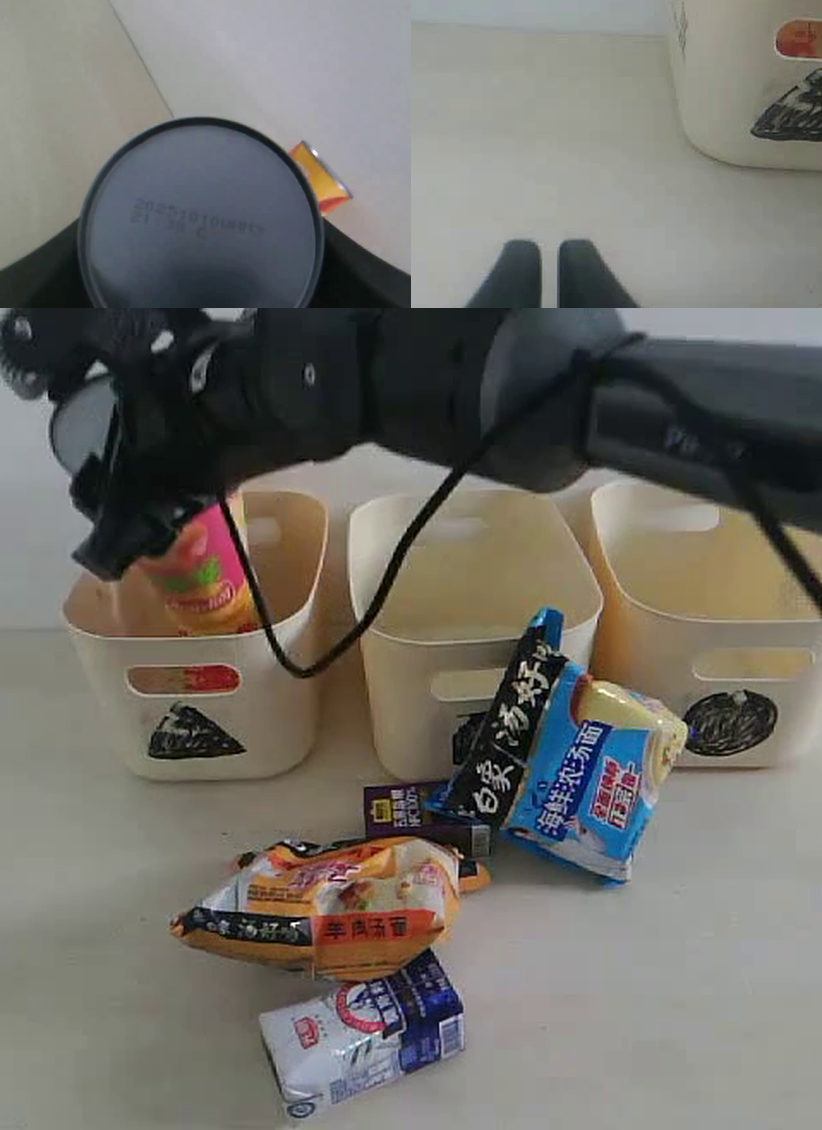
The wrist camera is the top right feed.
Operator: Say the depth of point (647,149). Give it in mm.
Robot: 488 millimeters.
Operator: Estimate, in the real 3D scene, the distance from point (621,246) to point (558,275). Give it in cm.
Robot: 30.1 centimeters.
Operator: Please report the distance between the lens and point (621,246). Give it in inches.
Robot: 15.7 inches.
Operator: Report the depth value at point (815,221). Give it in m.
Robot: 0.434 meters.
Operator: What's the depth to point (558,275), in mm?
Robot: 100 millimeters.
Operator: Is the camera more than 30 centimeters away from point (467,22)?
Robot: Yes.
